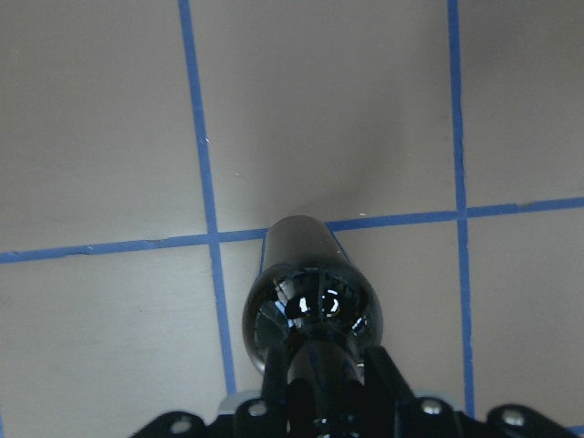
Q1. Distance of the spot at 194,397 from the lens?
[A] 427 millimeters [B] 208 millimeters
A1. [A]

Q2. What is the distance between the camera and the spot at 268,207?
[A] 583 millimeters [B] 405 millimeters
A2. [B]

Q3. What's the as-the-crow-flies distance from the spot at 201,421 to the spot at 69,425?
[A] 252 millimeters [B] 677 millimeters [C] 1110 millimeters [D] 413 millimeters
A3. [D]

